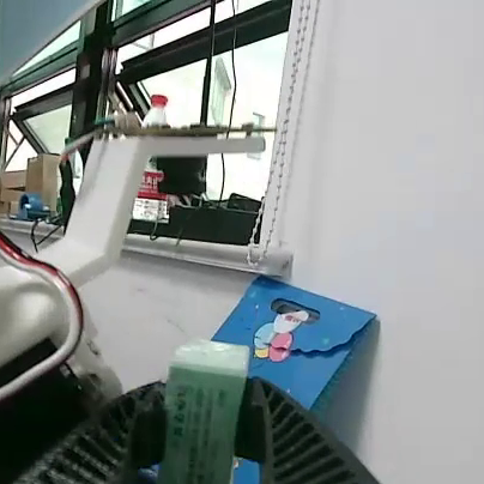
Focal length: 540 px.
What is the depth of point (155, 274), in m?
0.847
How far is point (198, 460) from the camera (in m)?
0.120
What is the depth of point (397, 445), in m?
0.523
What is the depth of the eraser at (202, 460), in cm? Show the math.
Physical size: about 1.6 cm
Edge pixels: (163, 455), (233, 465)
Apparent size = sqrt((233 - 163)^2 + (465 - 455)^2) = 71 px
Depth = focal length * physical size / apparent size = 540 * 1.6 / 71 = 12.2 cm
